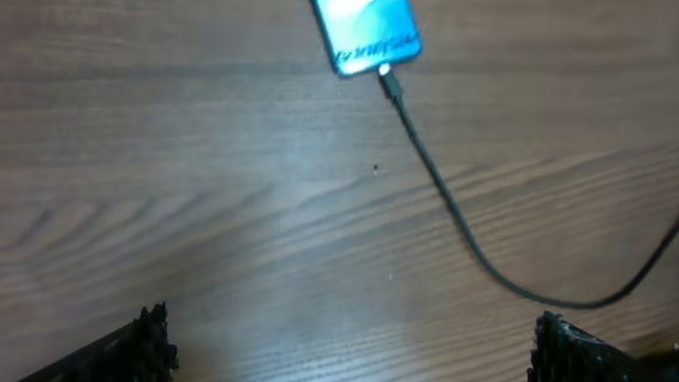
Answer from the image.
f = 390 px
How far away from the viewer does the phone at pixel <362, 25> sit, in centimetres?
Around 30.4cm.
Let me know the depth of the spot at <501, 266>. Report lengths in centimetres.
It's about 33.2cm away.
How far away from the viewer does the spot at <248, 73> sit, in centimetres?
The spot at <248, 73> sits about 29.0cm away.
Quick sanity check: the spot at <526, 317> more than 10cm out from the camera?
Yes
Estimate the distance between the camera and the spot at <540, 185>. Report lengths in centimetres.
The depth is 34.4cm.
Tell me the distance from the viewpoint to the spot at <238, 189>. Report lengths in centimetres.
The depth is 28.5cm.
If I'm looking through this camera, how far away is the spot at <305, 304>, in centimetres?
I'd say 29.2cm.
